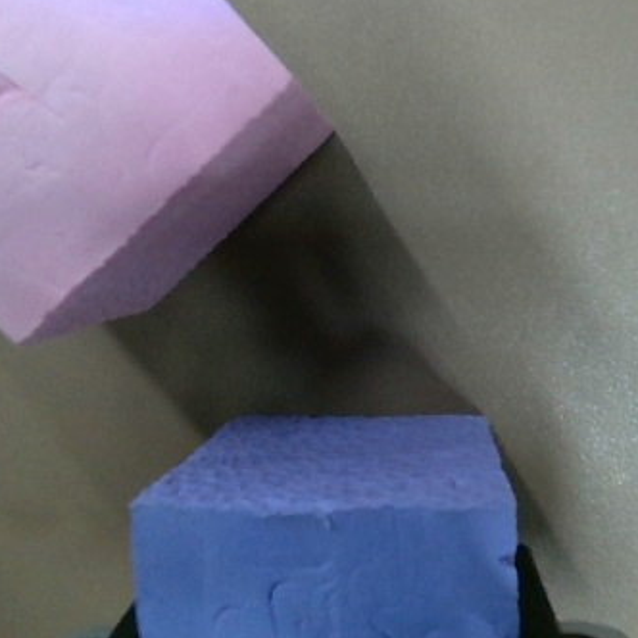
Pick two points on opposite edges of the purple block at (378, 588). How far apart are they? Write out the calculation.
Physical size ≈ 5.5 cm
Edge pixels: (137, 588), (515, 588)
Apparent size = 515 − 137 = 378 px
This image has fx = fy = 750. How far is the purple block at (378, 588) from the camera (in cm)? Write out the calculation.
Distance = focal length × physical size / apparent size = 750 × 5.5 / 378 = 10.9 cm
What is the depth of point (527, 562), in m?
0.146
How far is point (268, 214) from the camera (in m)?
0.165
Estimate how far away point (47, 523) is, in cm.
17.3
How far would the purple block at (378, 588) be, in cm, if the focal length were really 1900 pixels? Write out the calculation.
Distance = focal length × physical size / apparent size = 1900 × 5.5 / 378 = 27.6 cm
